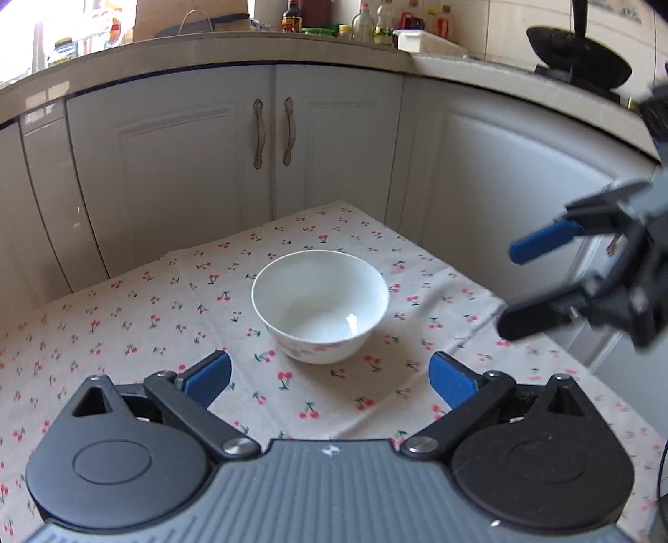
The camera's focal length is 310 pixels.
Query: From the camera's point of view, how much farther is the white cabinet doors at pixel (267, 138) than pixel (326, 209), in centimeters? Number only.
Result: 10
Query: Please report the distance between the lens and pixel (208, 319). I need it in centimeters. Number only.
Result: 28
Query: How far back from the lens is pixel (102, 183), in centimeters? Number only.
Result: 40
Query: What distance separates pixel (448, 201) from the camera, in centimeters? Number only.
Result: 75
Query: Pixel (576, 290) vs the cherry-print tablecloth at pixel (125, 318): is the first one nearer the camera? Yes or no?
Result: yes
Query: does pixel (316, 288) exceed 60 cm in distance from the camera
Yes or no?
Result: no
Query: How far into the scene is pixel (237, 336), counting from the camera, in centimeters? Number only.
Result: 27
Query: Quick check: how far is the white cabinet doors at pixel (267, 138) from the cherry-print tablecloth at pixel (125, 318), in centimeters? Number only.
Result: 44
